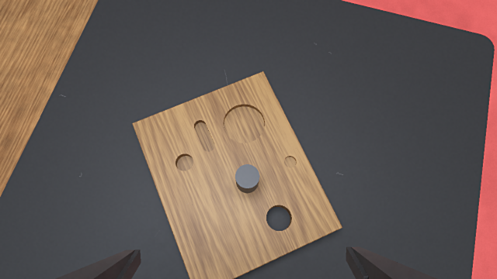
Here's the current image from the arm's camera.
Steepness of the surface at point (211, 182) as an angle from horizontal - 0°
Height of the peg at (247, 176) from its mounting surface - 2.7cm
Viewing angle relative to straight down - 17°
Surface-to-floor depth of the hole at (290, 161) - 0.4cm
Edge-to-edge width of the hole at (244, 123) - 4.0cm
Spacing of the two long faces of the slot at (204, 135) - 1.2cm
